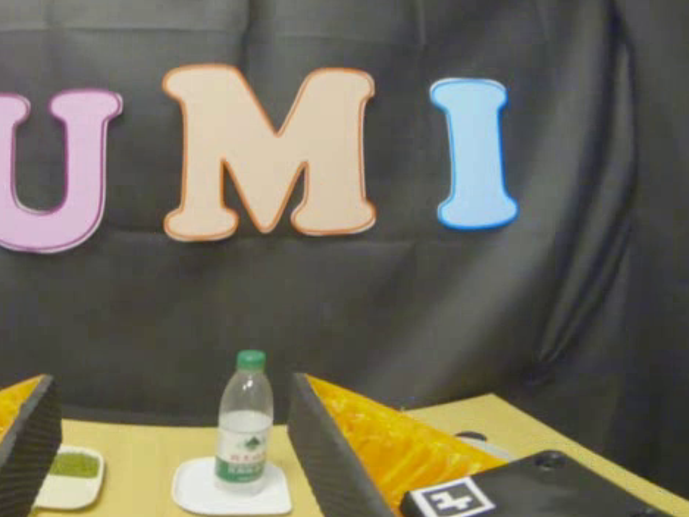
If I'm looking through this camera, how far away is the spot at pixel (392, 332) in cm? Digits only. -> 81.9
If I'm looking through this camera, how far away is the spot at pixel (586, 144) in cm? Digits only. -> 86.1
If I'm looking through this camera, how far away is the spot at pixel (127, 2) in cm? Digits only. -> 64.0
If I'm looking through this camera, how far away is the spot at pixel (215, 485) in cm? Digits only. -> 53.6
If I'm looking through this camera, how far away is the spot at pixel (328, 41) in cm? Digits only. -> 74.6
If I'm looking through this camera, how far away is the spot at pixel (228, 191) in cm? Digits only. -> 72.0
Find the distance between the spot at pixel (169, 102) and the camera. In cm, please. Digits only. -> 68.0
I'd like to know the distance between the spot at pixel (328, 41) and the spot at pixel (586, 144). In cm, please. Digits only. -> 56.1
